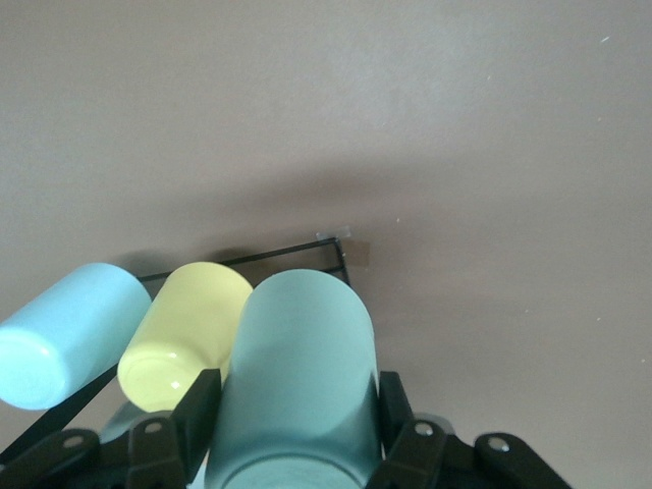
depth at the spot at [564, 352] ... 37.7 cm.
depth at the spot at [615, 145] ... 32.1 cm.
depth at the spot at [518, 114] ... 31.9 cm.
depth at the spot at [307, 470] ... 10.6 cm.
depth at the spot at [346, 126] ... 32.9 cm.
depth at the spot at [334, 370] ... 13.1 cm.
